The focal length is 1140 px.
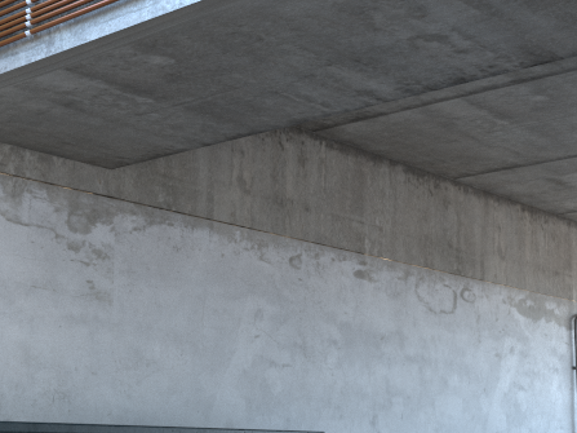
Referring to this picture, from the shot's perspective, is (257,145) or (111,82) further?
(257,145)

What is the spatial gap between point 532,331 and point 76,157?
4.05 meters

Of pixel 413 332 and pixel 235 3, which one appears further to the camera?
pixel 413 332

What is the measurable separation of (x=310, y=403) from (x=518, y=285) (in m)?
2.38

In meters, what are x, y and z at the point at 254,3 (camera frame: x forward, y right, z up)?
(3.21, -0.09, 0.58)

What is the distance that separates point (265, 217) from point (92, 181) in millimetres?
1141

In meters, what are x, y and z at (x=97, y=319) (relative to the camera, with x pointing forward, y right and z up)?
(4.82, -0.81, -0.44)

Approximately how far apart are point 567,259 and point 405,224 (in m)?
2.04

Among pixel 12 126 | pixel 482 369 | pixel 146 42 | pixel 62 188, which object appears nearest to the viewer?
pixel 146 42

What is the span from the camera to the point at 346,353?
616 cm

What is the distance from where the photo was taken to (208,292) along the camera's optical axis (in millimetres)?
5381

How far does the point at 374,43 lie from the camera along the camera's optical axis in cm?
353

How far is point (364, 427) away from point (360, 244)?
3.29 feet

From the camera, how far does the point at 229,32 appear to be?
135 inches

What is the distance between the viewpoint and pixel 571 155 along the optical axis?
22.0 ft

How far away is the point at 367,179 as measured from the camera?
6509 millimetres

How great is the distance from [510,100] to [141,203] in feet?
6.14

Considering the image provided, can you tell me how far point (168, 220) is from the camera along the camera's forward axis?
17.2ft

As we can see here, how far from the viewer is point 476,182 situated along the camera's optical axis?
7.33 m

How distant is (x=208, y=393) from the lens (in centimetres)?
529

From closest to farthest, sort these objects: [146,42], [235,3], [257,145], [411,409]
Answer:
[235,3]
[146,42]
[257,145]
[411,409]

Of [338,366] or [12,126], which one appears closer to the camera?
[12,126]

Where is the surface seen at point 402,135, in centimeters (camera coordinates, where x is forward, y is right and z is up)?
(625, 60, 43)
